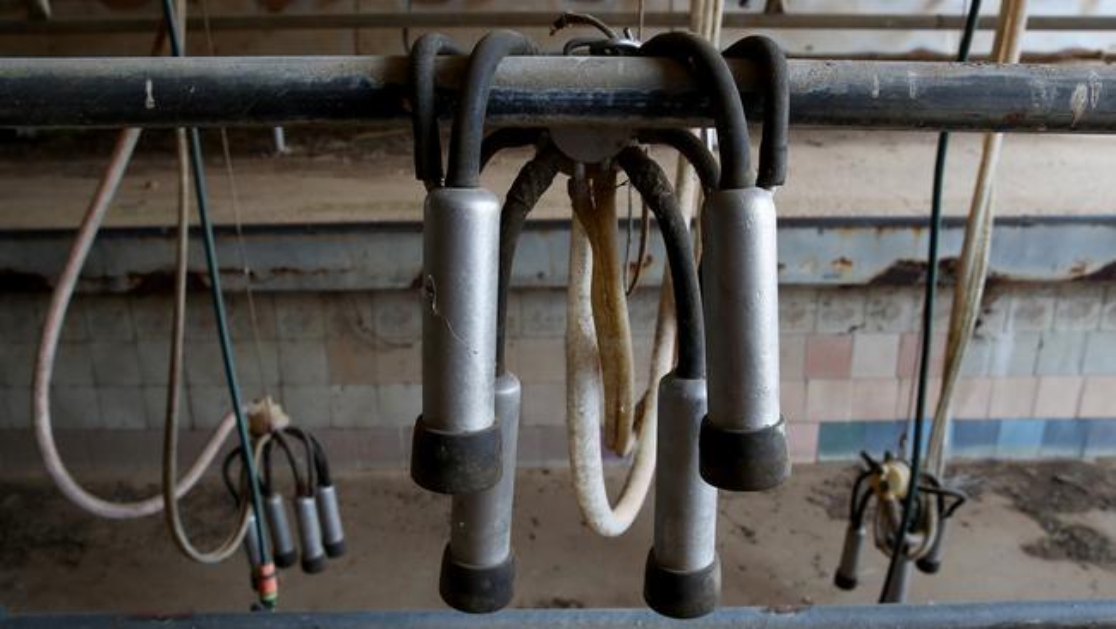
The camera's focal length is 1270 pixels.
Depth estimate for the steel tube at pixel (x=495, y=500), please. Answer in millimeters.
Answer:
It's about 921 mm away.
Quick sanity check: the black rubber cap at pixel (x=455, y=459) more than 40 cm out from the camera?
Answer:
Yes.
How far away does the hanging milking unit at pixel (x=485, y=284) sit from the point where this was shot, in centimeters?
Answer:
77.9 cm or so.
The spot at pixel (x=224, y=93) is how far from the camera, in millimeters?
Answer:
The depth is 858 mm.
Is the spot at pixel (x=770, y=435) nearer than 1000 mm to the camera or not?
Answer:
Yes.
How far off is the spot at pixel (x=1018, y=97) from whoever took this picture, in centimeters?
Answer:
The depth is 86.0 cm.
